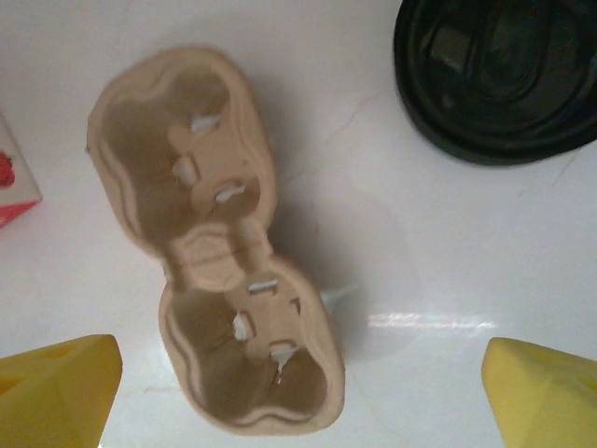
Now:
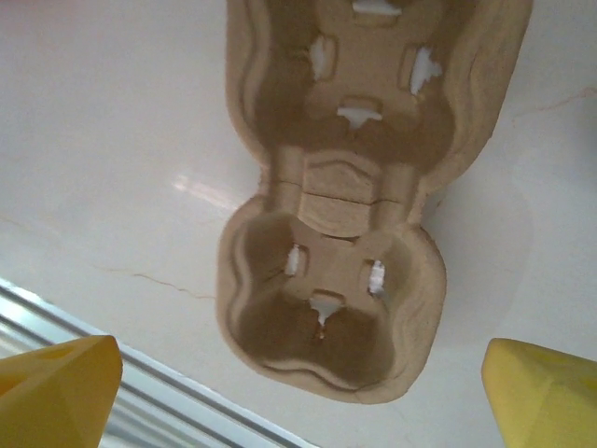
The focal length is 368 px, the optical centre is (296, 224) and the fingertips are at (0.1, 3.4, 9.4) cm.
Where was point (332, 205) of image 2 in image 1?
[210, 267]
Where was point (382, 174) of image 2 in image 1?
[233, 228]
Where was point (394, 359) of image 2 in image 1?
[324, 374]
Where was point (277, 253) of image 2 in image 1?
[217, 323]
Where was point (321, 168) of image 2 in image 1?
[192, 244]
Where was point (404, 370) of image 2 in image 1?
[331, 379]
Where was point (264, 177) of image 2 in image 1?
[165, 268]
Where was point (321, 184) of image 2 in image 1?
[196, 255]
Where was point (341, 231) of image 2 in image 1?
[228, 283]
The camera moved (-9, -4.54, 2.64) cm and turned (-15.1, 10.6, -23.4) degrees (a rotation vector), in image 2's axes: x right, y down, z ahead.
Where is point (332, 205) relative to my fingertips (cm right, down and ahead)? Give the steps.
In image 1: (210, 267)
Lens distortion: small
Without the rotation = (210, 267) rotated by (15.1, -10.6, 23.4) degrees = (143, 116)
Parallax in x = 143 − 332 = -189 px
Pixels from centre = 143 − 296 = -153 px
Depth = (focal length × move right − pixels from centre × move ahead) / parallax = (368 × (-9) − (-153) × 2.64) / (-189) = (-3312 − (-403.92)) / (-189) = -2908.08 / (-189) = 15.4 cm
Right of the camera = (x − centre x) × depth / focal length = (332 − 296) × 15.4 / 368 = 1.5 cm
Down from the camera = (y − centre y) × depth / focal length = (205 − 224) × 15.4 / 368 = -0.8 cm
Offset = (right, down, depth) − fingertips = (1.5, -0.8, 15.4) − (0.1, 3.4, 9.4) = (1.4, -4.2, 6.0) cm
Between the fingers? no
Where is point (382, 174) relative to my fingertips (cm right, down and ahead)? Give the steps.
In image 1: (233, 228)
Lens distortion: small
Without the rotation = (233, 228) rotated by (15.1, -10.6, 23.4) degrees = (182, 86)
Parallax in x = 182 − 382 = -200 px
Pixels from centre = 182 − 296 = -114 px
Depth = (focal length × move right − pixels from centre × move ahead) / parallax = (368 × (-9) − (-114) × 2.64) / (-200) = (-3312 − (-300.96)) / (-200) = -3011.04 / (-200) = 15.1 cm
Right of the camera = (x − centre x) × depth / focal length = (382 − 296) × 15.1 / 368 = 3.5 cm
Down from the camera = (y − centre y) × depth / focal length = (174 − 224) × 15.1 / 368 = -2.1 cm
Offset = (right, down, depth) − fingertips = (3.5, -2.1, 15.1) − (0.1, 3.4, 9.4) = (3.4, -5.5, 5.7) cm
Between the fingers? no
